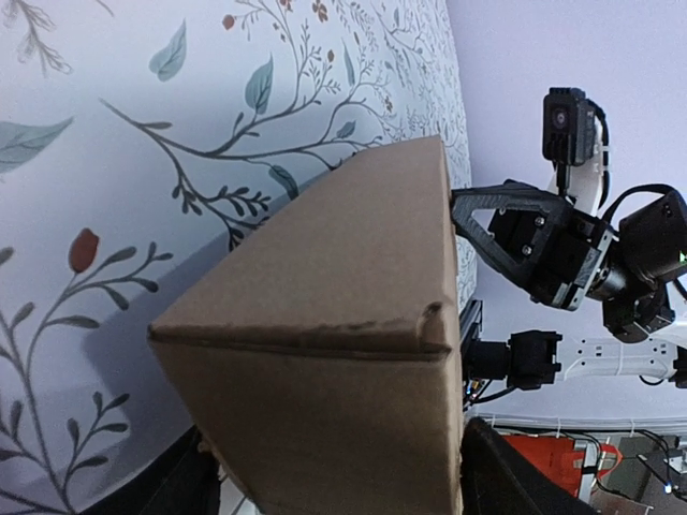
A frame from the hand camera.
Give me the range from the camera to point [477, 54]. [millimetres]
668 mm
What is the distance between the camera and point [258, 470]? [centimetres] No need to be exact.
8 cm
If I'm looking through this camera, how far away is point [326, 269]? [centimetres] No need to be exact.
7 cm
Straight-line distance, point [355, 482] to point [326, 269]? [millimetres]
49 mm
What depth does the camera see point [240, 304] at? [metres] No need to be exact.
0.07 m
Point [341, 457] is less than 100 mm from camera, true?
yes
